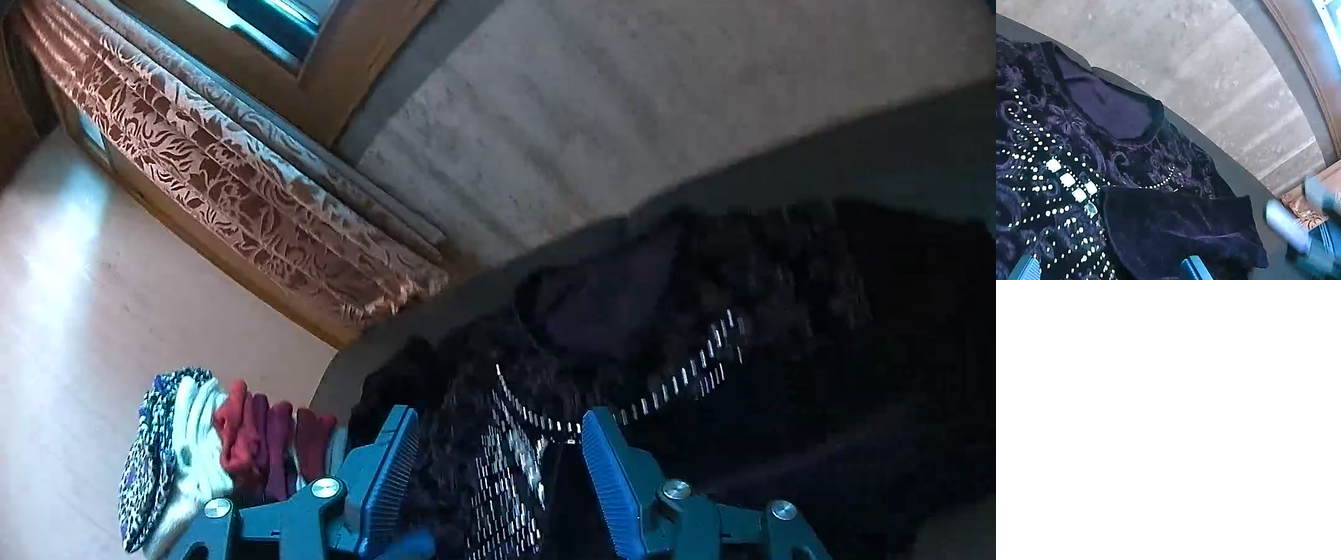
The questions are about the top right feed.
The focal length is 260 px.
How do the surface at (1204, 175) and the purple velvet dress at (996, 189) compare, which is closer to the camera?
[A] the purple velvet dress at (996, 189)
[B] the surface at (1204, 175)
[A] the purple velvet dress at (996, 189)

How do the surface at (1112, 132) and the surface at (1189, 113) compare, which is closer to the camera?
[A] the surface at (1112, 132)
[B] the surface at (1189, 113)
[A] the surface at (1112, 132)

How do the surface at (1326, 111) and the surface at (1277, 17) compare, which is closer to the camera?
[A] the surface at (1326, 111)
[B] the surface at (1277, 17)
[B] the surface at (1277, 17)

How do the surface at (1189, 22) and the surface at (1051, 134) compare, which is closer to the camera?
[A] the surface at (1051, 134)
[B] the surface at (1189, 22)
[A] the surface at (1051, 134)

